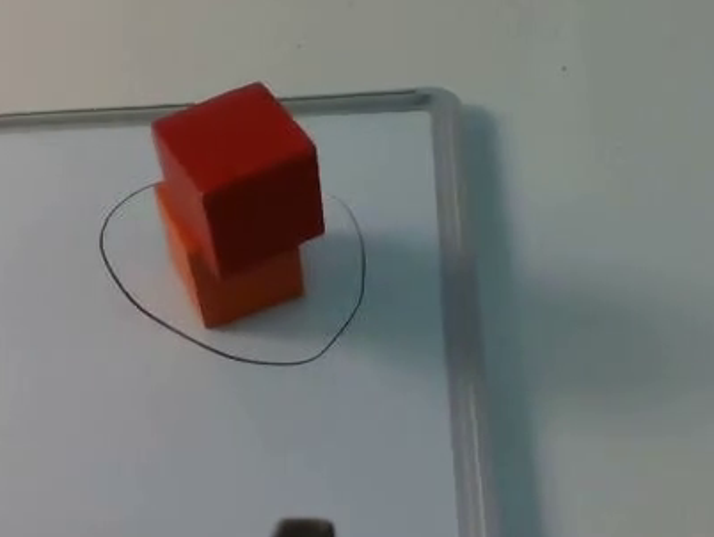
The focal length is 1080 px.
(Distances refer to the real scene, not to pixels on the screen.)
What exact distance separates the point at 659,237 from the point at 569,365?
90 millimetres

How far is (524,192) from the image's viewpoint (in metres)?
0.541

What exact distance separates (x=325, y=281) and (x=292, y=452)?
0.309 ft

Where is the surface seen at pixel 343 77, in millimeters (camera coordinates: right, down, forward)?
(-7, -108, 619)

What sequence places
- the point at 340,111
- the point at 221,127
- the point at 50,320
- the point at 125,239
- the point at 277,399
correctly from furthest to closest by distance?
the point at 340,111 > the point at 125,239 > the point at 50,320 > the point at 277,399 > the point at 221,127

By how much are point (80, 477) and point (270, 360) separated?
93 mm

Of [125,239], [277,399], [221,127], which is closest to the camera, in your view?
[221,127]

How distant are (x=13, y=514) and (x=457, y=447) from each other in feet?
0.590

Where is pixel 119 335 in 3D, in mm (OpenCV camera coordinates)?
(-107, 30, 493)

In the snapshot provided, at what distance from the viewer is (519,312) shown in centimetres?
48.8

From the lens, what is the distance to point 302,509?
0.424 meters

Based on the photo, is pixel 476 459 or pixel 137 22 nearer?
pixel 476 459

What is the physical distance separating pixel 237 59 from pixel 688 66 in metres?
0.254

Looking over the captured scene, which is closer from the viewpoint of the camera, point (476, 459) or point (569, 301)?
point (476, 459)

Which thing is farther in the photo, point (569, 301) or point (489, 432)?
point (569, 301)

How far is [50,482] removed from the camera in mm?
443

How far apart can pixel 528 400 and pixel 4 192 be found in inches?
11.57

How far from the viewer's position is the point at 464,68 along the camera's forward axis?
614 mm

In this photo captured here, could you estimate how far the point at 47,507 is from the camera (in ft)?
1.425

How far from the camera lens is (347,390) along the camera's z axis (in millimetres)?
461

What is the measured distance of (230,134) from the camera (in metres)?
0.422

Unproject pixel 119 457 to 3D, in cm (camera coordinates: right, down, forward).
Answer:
(-9.8, 7.8, 44.8)

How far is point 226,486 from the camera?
1.423 ft
